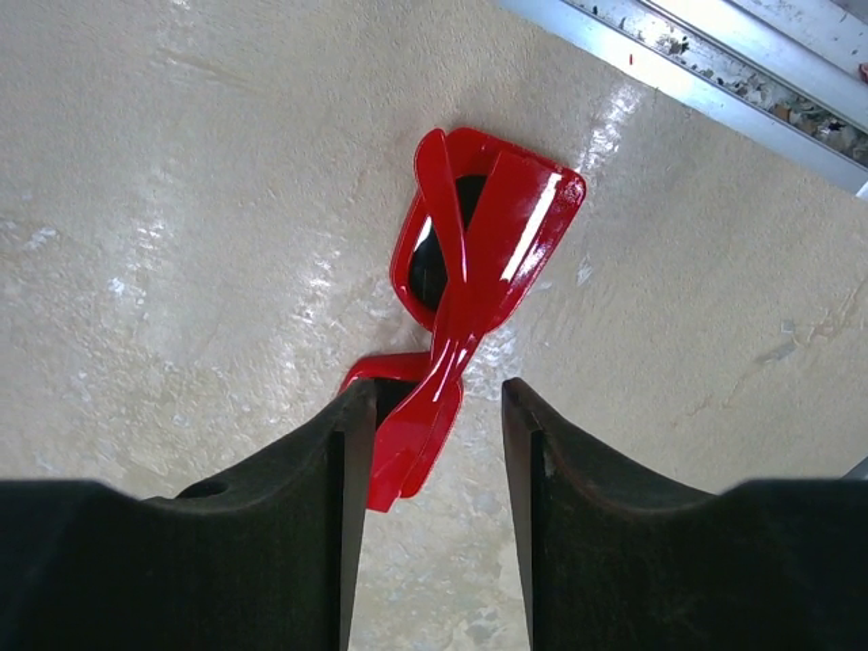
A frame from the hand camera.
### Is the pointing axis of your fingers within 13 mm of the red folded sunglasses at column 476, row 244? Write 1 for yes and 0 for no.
0

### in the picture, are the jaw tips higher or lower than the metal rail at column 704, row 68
lower

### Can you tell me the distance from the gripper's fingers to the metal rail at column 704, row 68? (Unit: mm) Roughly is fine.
129 mm

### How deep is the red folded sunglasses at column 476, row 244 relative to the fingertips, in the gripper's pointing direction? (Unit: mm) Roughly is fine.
28 mm

